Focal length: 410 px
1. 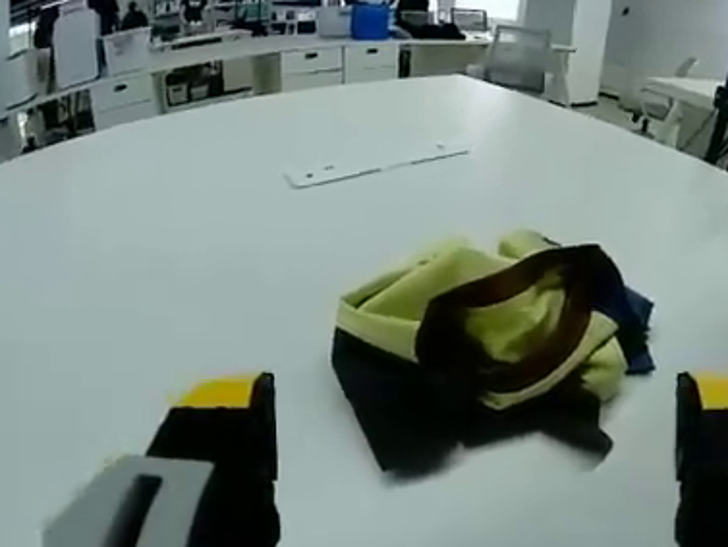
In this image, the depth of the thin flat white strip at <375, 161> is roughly 59.4 centimetres.
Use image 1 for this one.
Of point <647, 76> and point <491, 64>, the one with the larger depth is point <647, 76>.
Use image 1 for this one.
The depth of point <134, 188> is 55.8 centimetres.
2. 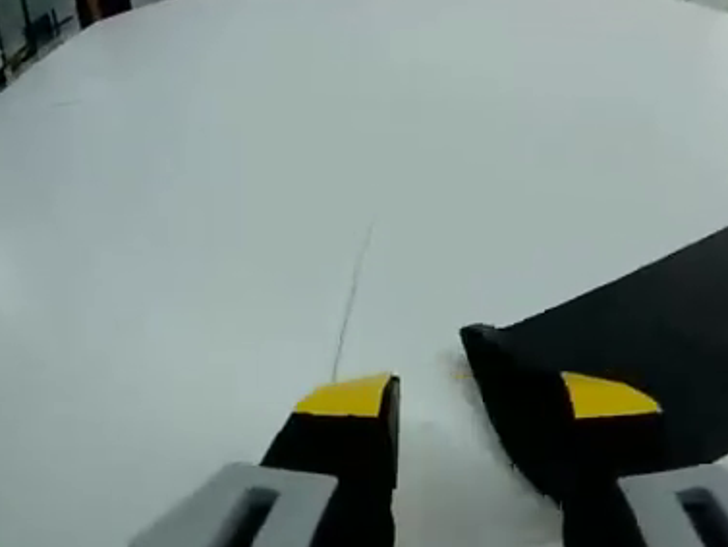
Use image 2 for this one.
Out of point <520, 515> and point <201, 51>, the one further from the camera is point <201, 51>.
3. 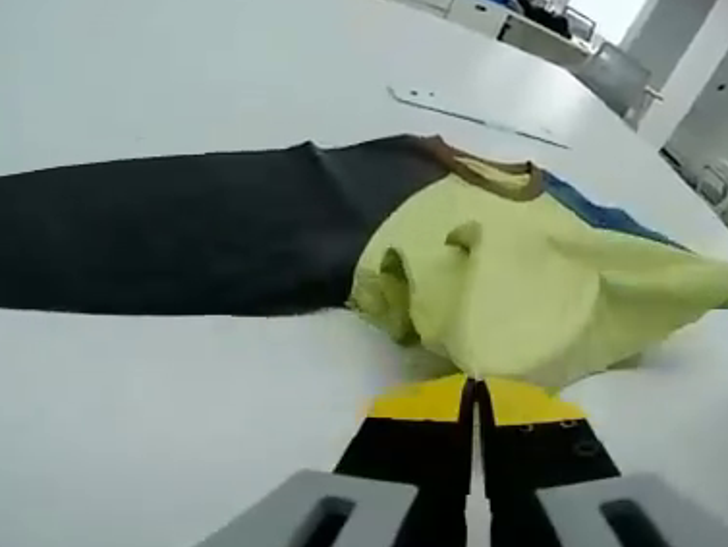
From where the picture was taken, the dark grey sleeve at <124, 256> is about 19.5 centimetres away.
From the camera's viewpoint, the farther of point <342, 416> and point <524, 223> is point <524, 223>.
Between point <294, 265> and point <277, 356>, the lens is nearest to point <277, 356>.
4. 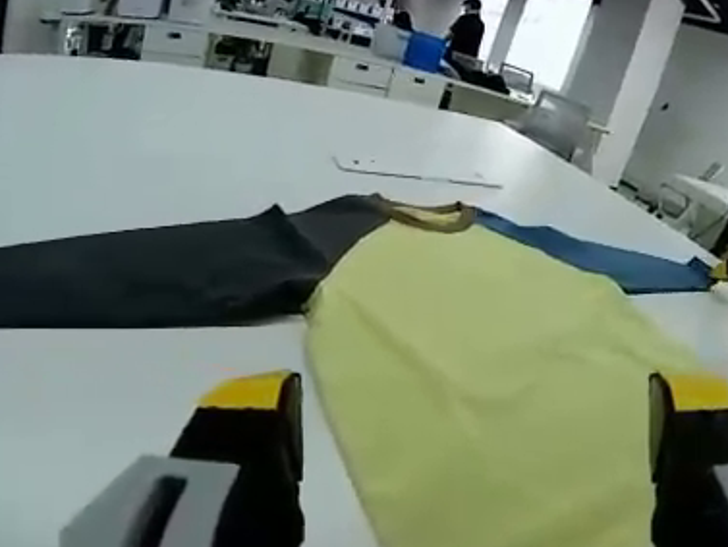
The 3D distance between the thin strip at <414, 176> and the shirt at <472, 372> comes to 38.1 centimetres.
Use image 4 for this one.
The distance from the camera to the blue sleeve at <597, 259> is 47.2 centimetres.
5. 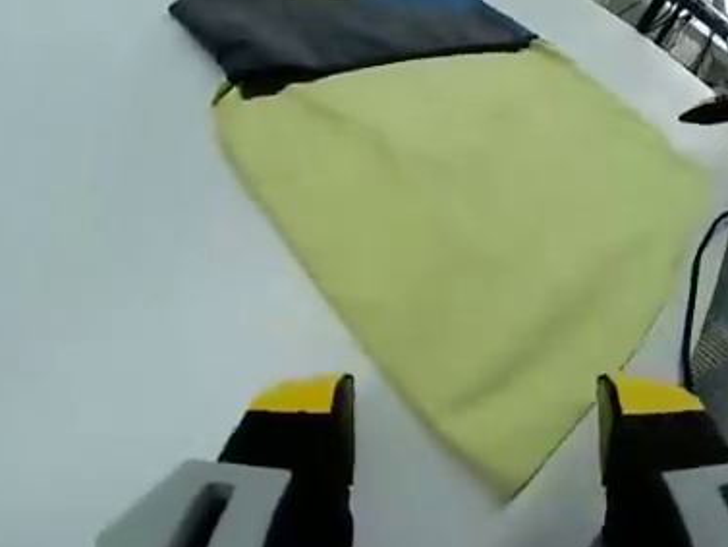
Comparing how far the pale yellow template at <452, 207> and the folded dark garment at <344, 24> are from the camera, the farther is the folded dark garment.
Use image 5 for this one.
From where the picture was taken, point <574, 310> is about 17.8 centimetres away.
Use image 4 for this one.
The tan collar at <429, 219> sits 46.1 centimetres from the camera.
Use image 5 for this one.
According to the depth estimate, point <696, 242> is 22.8 centimetres from the camera.
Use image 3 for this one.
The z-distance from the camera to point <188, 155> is 26.2 centimetres.
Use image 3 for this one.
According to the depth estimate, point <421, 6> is 192.7 centimetres from the camera.
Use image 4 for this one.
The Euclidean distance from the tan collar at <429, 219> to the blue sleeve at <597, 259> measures 23.5 centimetres.
